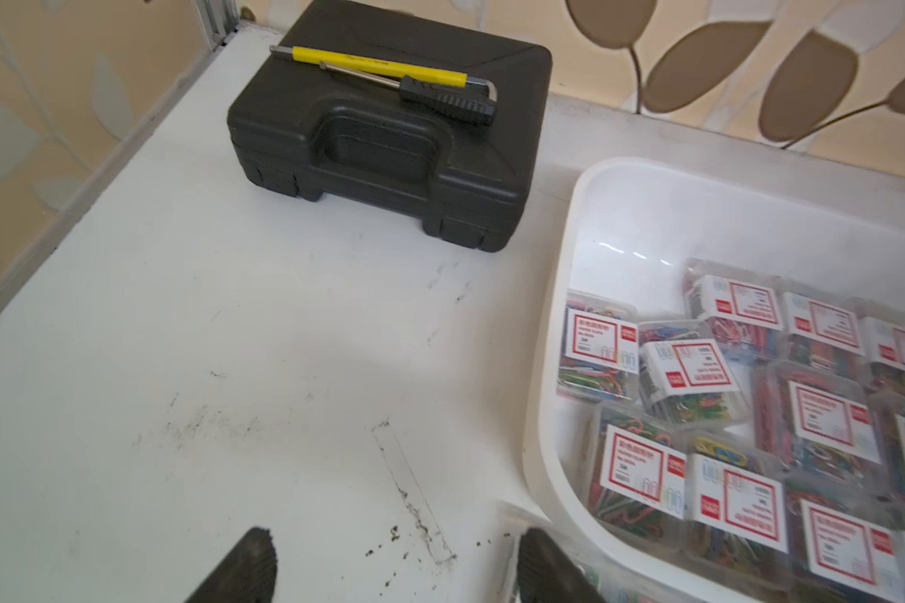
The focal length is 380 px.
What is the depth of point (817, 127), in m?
0.394
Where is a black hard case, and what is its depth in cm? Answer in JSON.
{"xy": [326, 132], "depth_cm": 28.9}
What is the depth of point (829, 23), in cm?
33.4
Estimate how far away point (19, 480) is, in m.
0.224
